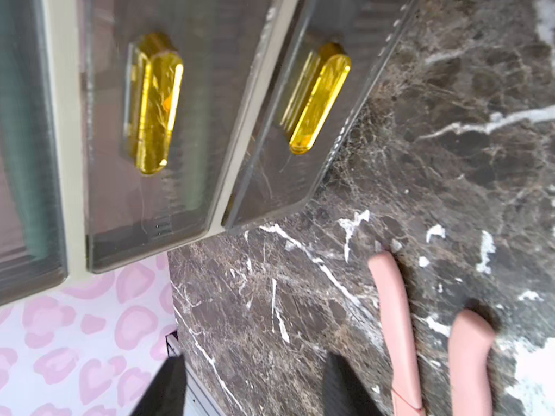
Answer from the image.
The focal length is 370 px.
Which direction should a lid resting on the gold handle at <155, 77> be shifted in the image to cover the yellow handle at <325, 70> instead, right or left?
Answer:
right
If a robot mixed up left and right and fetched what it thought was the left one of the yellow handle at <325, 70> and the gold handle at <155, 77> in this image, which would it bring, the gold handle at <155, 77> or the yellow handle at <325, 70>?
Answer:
the yellow handle
